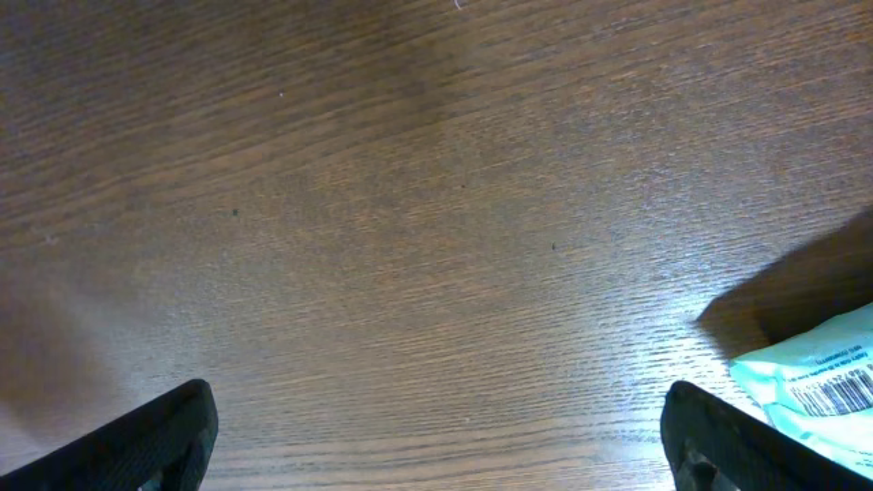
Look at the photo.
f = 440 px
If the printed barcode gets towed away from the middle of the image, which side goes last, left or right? left
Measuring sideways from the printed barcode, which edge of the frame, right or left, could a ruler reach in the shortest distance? right
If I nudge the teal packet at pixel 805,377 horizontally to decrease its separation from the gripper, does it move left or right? left
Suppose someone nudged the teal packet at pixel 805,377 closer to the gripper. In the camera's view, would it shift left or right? left
